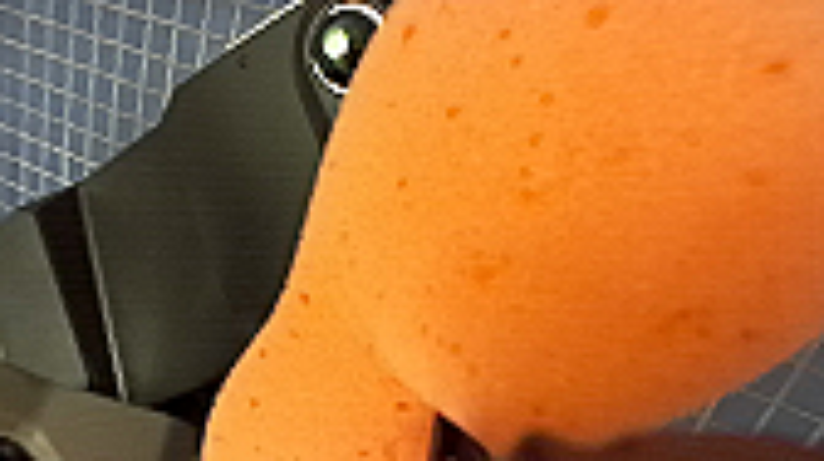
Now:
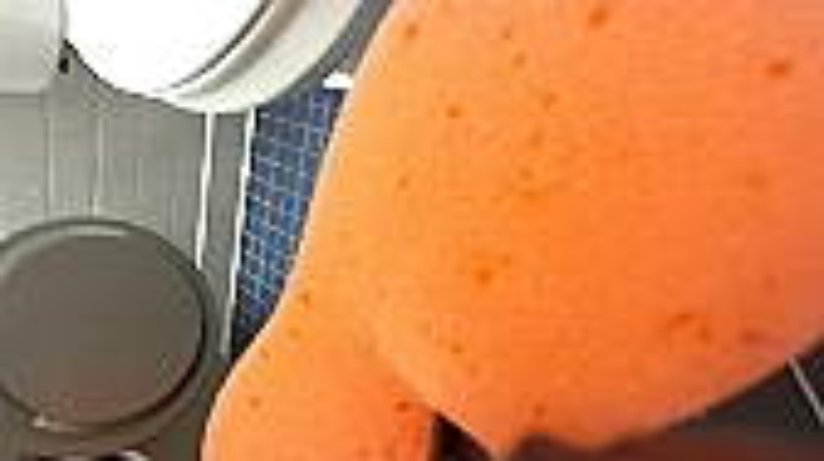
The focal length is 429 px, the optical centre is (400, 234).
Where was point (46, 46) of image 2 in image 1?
out of view
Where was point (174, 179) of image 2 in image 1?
out of view
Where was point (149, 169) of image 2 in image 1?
out of view
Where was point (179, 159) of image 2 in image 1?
out of view
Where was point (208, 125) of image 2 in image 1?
out of view
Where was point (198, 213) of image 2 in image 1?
out of view
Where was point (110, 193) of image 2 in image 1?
out of view
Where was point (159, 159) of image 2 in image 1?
out of view
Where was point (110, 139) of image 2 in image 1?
out of view
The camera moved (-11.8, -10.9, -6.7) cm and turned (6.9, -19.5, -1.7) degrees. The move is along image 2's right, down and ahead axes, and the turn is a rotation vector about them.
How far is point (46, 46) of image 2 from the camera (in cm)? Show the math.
Same point in image 1: out of view, so can't triangulate
Depth ≈ 61.9 cm
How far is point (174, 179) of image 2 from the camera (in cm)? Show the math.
Same point in image 1: out of view, so can't triangulate
Depth ≈ 101.6 cm
